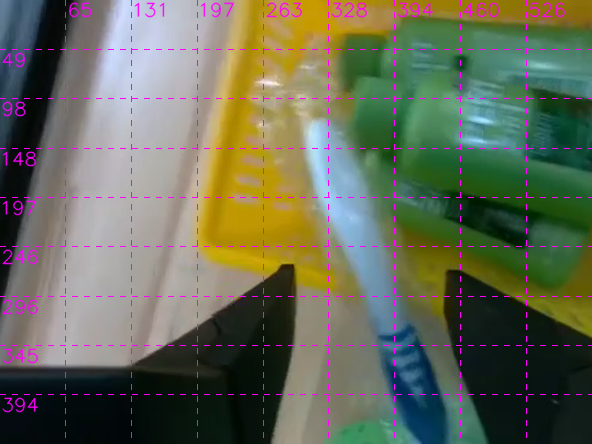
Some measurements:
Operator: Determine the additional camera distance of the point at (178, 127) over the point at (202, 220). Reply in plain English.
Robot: From the viewpoint, the point at (178, 127) is farther than the point at (202, 220) by approximately 0.082 m.
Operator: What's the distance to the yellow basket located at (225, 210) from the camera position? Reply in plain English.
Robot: Looking through the camera, the yellow basket located at (225, 210) is about 0.136 m away.
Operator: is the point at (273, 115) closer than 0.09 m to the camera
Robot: No
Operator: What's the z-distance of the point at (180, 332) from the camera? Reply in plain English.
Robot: The point at (180, 332) has a depth from the camera of 0.208 m.
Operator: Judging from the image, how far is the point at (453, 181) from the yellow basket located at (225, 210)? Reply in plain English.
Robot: The 3D distance between the point at (453, 181) and the yellow basket located at (225, 210) comes to 0.074 m.
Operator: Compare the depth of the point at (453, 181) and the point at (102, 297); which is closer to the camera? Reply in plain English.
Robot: Comparing the point at (453, 181) with the point at (102, 297), the nearer to the camera is the point at (453, 181).
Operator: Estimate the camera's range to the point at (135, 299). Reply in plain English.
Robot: The distance between the lens and the point at (135, 299) is 0.220 m.
